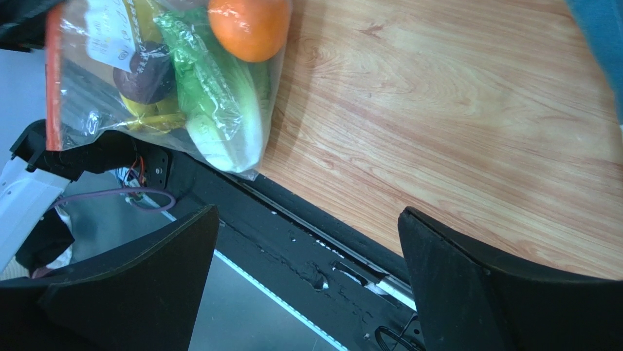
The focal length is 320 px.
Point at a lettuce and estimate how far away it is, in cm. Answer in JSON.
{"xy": [224, 83], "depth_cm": 31.6}
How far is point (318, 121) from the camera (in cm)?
35.9
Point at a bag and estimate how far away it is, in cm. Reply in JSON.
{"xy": [187, 42], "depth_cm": 30.2}
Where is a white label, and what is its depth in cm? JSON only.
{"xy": [111, 45], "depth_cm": 31.1}
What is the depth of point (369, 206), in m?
0.351
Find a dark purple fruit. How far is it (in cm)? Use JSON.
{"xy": [146, 86], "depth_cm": 32.6}
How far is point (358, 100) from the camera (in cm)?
33.0
